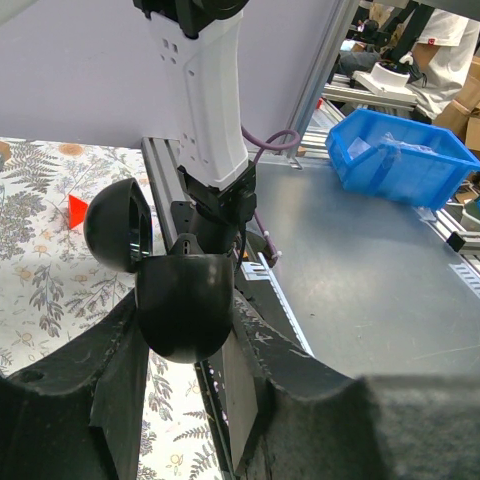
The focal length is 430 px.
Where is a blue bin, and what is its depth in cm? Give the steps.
Position in the image: (384, 167)
Edge pixels: (326, 142), (467, 176)
Size in the image = √((467 − 326)² + (176 − 142)²) = 145 px
Real size ≈ 26.3 cm
Depth = focal length × real size / size in the image = 430 × 26.3 / 145 = 78.0 cm
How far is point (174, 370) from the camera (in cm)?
44.1
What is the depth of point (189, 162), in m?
0.460
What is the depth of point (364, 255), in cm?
66.9
